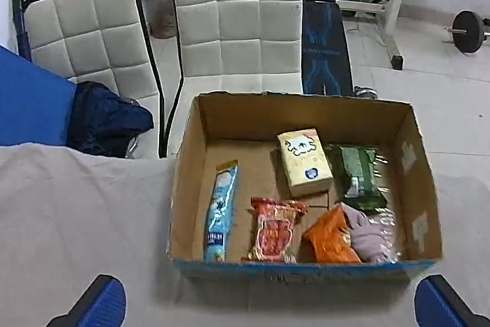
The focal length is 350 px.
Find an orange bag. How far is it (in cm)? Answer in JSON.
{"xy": [331, 239], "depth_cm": 43.0}
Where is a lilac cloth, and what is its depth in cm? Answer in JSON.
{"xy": [367, 235], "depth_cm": 44.1}
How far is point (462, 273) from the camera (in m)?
0.46
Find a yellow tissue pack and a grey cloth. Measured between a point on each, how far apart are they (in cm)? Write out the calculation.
Yellow tissue pack: pixel (305, 162), depth ≈ 49.6 cm
Grey cloth: pixel (36, 232), depth ≈ 46.8 cm
Difference across the image ≈ 43.4 cm
Depth difference = 49.6 − 46.8 = 2.8 cm
Total distance = √(difference across the image² + depth difference²) = √(43.4² + 2.8²) = 43.5 cm
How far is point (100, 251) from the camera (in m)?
0.46
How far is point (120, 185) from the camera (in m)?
0.52
